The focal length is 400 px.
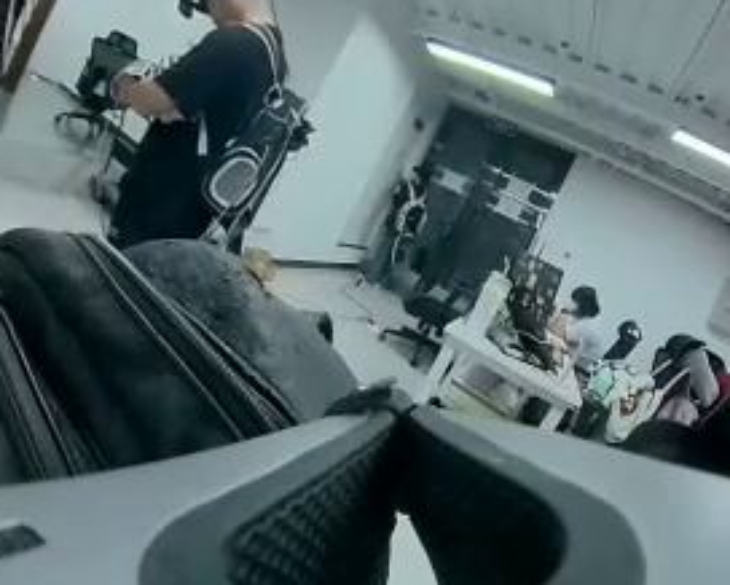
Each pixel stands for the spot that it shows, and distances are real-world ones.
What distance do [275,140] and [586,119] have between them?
346.9 centimetres

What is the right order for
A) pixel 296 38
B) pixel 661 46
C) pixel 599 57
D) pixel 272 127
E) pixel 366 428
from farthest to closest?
pixel 296 38, pixel 599 57, pixel 661 46, pixel 272 127, pixel 366 428

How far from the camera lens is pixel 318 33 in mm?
2802

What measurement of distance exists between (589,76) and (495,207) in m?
1.71

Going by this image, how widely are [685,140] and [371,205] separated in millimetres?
3063

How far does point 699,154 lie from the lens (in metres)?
2.83

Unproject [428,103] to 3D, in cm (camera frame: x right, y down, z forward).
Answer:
(67.3, -206.2, 405.8)

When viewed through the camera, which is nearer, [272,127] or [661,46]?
[272,127]

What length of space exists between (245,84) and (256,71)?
46 mm

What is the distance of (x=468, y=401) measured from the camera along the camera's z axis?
256.3cm

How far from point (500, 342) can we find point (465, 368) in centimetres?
103.2

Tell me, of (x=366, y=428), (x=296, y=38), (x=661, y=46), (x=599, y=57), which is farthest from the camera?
(x=296, y=38)

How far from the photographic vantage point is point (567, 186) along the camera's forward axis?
3754mm

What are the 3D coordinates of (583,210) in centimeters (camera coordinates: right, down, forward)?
(224.3, -78.7, 372.0)

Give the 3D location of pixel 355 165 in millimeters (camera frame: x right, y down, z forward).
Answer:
(-104, -1215, 3753)

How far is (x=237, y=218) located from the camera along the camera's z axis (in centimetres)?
109.4

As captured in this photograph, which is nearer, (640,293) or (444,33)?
(444,33)

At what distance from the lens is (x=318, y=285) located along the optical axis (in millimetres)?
3794

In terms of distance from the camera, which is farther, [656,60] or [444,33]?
[444,33]

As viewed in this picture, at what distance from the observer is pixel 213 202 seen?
1.05m

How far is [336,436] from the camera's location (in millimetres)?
105

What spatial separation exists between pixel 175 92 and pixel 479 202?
12.232 ft

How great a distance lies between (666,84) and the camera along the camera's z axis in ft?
7.34
